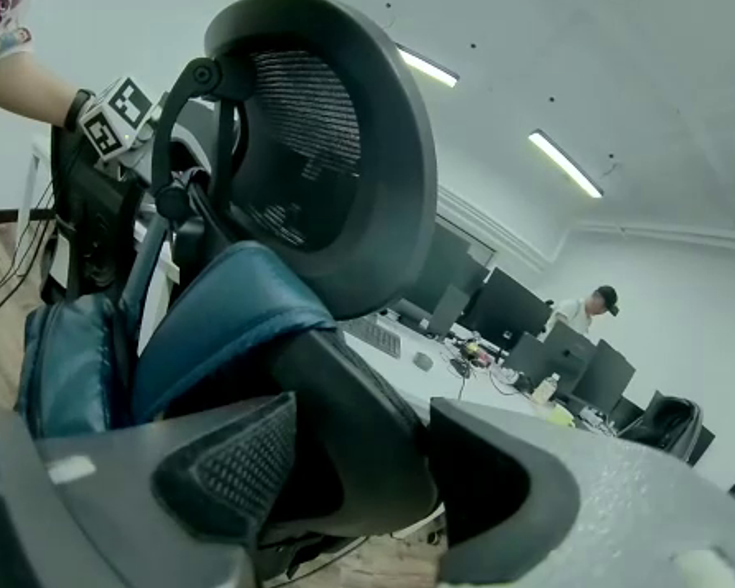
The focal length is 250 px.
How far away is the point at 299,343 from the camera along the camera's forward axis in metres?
0.096

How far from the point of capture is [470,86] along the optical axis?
2.241 m

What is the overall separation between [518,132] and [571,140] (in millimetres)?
679

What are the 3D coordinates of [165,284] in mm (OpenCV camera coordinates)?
(-550, -20, 568)

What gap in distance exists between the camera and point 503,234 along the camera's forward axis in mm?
3200

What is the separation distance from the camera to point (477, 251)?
3421 mm

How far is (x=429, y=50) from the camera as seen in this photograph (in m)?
2.011

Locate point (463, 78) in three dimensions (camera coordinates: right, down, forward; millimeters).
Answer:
(1126, -2451, 2171)

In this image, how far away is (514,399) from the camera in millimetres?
905

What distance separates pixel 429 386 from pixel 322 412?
65.1 cm

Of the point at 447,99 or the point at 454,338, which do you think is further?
the point at 447,99

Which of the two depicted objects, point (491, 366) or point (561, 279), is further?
point (561, 279)

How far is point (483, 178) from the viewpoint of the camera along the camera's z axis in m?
2.983

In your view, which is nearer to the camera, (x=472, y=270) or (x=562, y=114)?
(x=472, y=270)

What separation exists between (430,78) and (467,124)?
2.486 ft

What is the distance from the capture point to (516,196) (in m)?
3.043

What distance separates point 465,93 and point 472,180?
3.666ft
